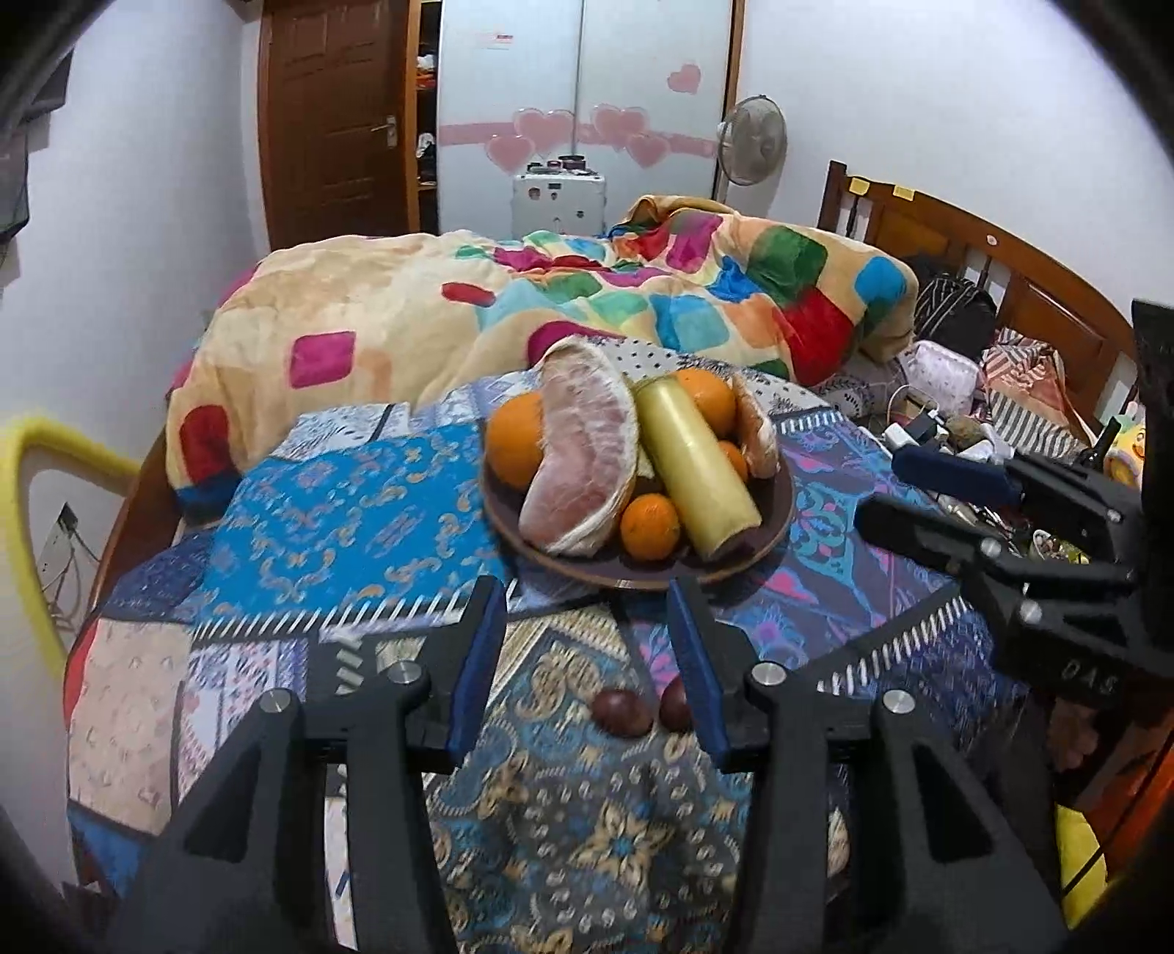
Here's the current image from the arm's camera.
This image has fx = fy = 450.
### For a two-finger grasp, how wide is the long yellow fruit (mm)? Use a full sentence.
The width of the long yellow fruit is 36 millimetres.

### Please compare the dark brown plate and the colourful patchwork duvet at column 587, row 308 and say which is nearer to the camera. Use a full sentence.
Measured from the camera, the closer of the dark brown plate and the colourful patchwork duvet is the dark brown plate.

